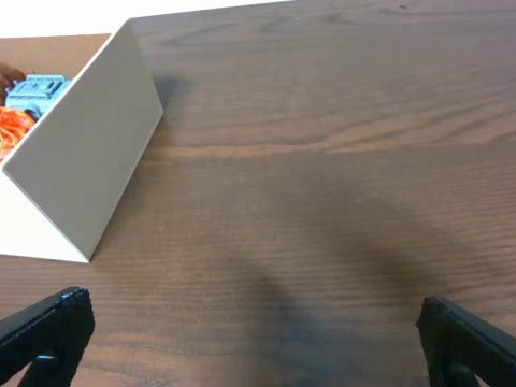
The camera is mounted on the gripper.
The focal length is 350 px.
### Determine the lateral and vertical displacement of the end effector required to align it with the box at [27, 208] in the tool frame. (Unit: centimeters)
Left: 13.8 centimetres, then down: 2.5 centimetres.

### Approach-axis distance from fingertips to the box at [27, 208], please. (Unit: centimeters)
Roughly 11.5 centimetres.

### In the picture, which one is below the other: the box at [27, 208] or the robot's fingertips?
The robot's fingertips.

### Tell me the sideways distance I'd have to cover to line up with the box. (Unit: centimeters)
Left: 13.8 centimetres.

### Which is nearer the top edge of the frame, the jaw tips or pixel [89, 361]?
The jaw tips.

